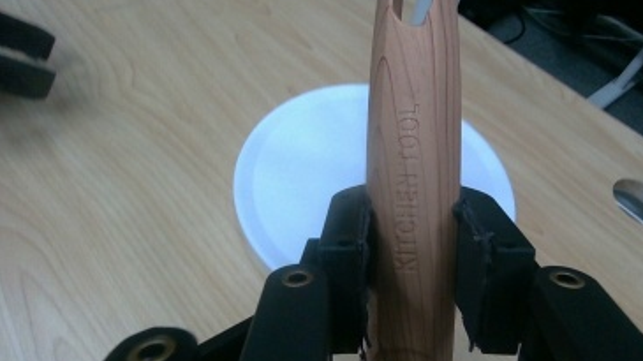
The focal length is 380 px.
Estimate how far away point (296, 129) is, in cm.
30.0
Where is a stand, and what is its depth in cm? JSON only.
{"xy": [289, 168], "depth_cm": 27.8}
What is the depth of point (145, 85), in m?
0.319
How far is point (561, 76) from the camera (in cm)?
147.5
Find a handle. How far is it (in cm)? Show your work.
Location: (414, 210)
Endpoints: (370, 201), (457, 201)
Size in the image = 457 - 370 = 87 px
Real size ≈ 2.1 cm
Depth = focal length * real size / size in the image = 380 * 2.1 / 87 = 9.2 cm
